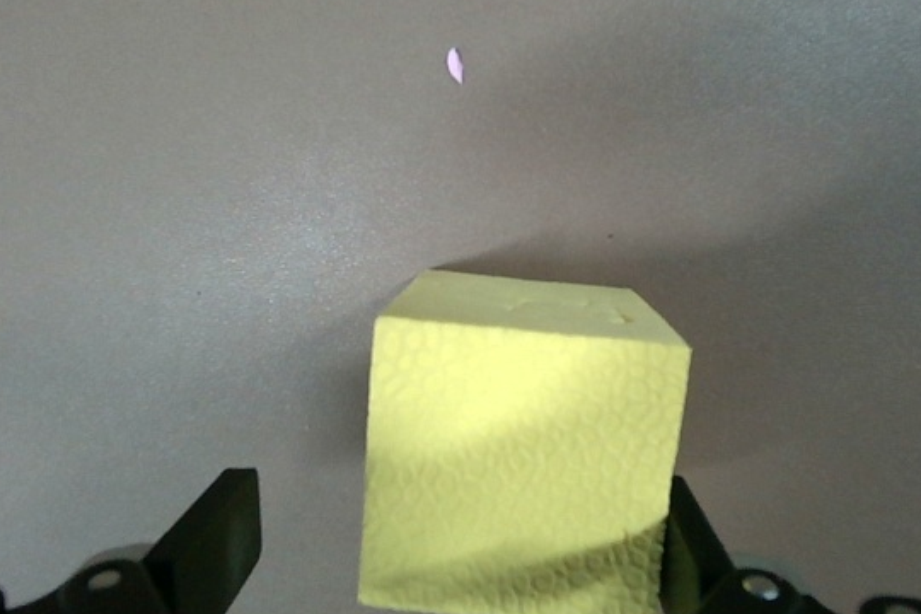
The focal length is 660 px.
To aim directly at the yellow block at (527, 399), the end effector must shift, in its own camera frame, up.
